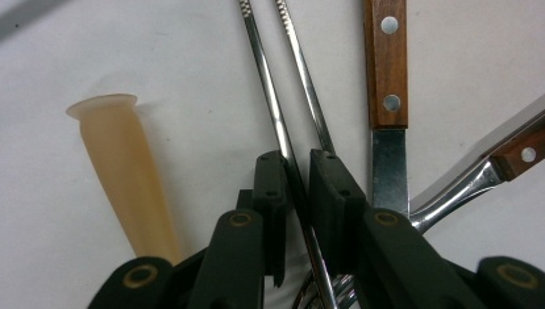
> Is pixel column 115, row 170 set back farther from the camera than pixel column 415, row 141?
no
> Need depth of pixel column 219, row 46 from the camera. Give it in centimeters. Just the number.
10.6
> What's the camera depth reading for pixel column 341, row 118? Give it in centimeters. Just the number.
11.2
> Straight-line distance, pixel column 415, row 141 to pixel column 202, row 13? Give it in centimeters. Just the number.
9.7
